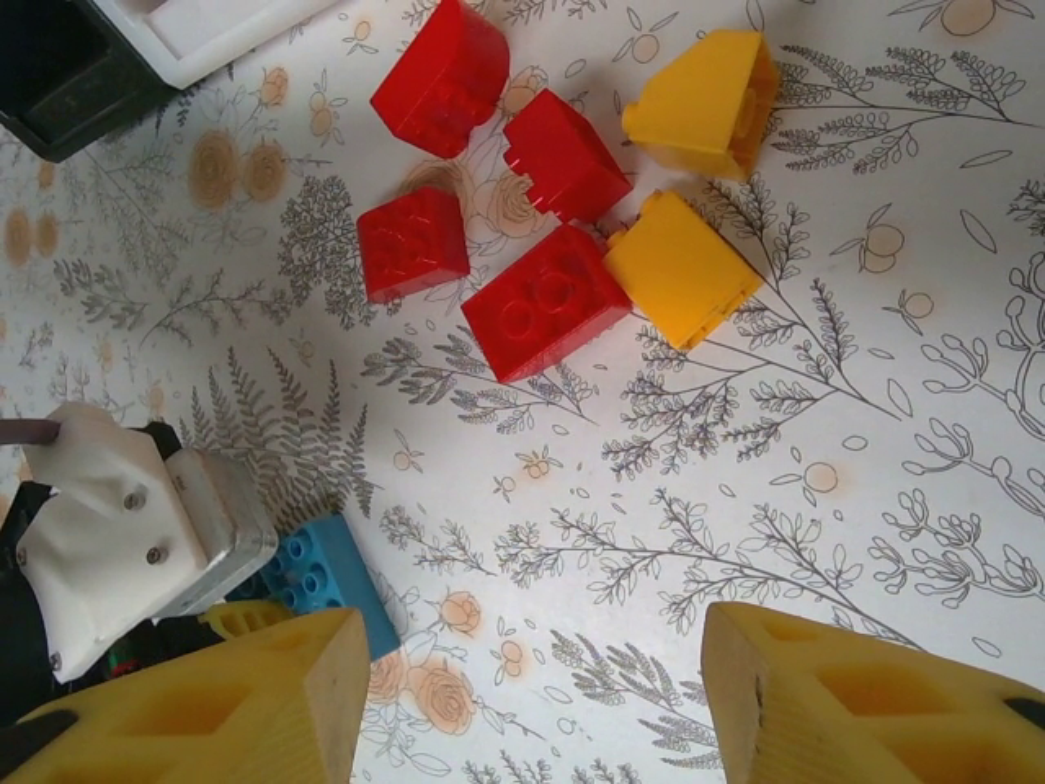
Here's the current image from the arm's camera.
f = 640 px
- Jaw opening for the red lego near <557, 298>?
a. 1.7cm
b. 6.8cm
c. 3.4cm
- c
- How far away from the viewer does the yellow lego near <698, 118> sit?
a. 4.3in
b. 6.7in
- b
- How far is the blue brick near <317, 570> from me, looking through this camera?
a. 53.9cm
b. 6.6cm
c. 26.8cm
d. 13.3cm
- c
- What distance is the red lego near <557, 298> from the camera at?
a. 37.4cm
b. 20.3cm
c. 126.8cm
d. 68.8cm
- b
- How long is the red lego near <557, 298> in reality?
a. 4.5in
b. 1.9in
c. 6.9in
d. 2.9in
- b
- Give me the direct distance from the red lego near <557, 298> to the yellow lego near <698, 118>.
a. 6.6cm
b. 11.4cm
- a
